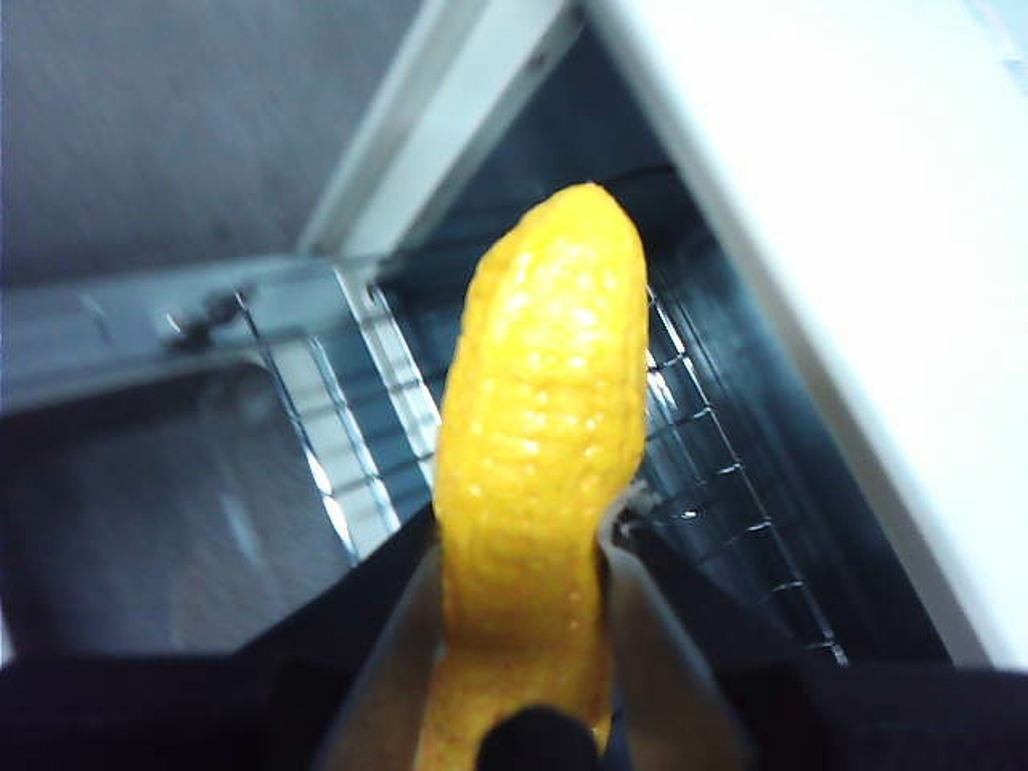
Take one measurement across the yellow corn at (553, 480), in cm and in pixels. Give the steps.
Real size ~ 3.0 cm
Endpoints: (437, 470), (623, 486)
Apparent size = sqrt((623 - 437)**2 + (486 - 470)**2) = 187 px
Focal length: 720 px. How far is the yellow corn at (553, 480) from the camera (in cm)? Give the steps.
Depth = focal length * real size / apparent size = 720 * 3.0 / 187 = 11.6 cm
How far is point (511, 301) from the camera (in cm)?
11.0
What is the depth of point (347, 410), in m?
0.285
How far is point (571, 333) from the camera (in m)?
0.109
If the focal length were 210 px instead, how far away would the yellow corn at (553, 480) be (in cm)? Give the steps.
Depth = focal length * real size / apparent size = 210 * 3.0 / 187 = 3.4 cm
